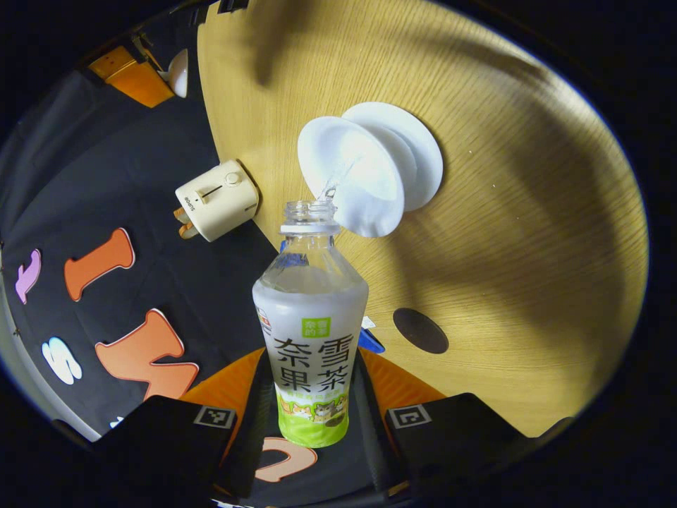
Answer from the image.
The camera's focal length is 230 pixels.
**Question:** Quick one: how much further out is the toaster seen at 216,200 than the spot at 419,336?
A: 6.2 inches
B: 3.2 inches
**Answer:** B: 3.2 inches

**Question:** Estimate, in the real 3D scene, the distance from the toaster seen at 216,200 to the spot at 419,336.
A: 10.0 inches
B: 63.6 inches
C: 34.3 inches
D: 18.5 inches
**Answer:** D: 18.5 inches

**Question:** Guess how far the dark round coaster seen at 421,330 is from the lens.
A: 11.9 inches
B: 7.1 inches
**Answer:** A: 11.9 inches

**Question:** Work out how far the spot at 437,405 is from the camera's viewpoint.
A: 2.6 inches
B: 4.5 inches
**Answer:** A: 2.6 inches

